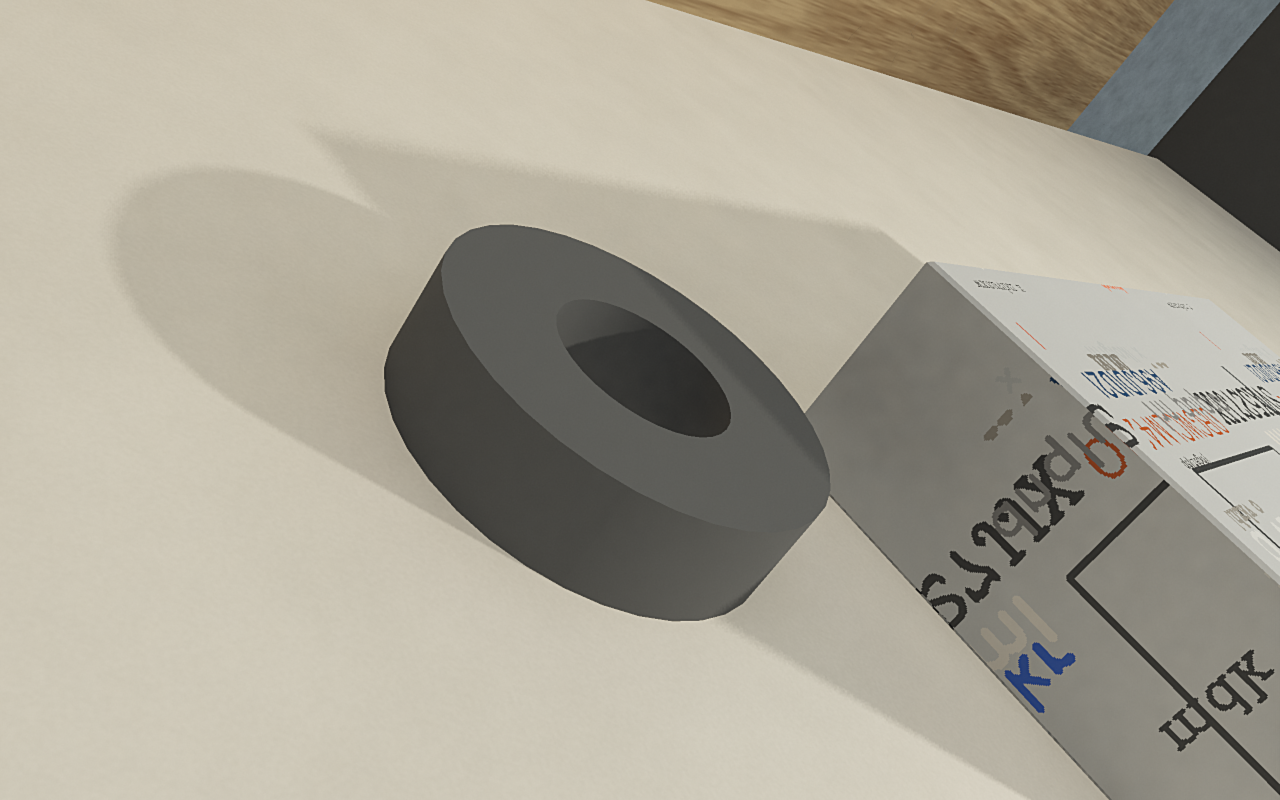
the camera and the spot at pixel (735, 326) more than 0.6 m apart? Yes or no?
no
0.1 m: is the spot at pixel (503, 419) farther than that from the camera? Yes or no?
yes
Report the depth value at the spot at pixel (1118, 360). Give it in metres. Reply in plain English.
0.245 m or so.
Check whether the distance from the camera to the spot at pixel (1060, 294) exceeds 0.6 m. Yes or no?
no
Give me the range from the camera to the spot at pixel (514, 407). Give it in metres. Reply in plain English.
Looks like 0.161 m.
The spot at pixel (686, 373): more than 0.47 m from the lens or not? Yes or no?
no
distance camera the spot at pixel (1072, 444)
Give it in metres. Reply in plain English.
It's about 0.208 m away.
